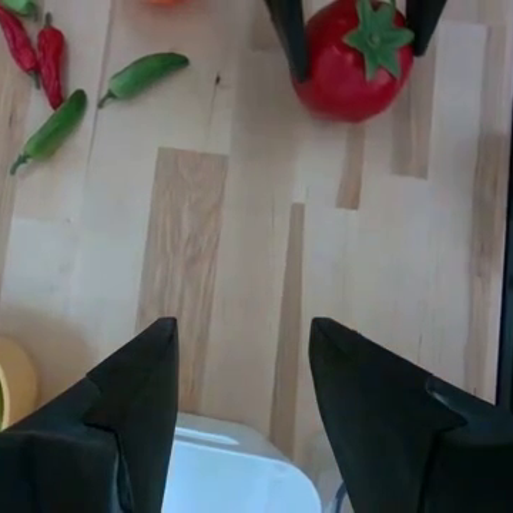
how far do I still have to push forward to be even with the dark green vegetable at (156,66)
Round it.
around 22 cm

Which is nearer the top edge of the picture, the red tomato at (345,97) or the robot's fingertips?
the red tomato at (345,97)

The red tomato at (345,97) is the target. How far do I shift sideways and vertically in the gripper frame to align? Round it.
right: 7 cm, then up: 5 cm

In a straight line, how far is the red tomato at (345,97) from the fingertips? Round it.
around 20 cm

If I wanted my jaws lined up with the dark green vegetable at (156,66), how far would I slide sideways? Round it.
left: 4 cm

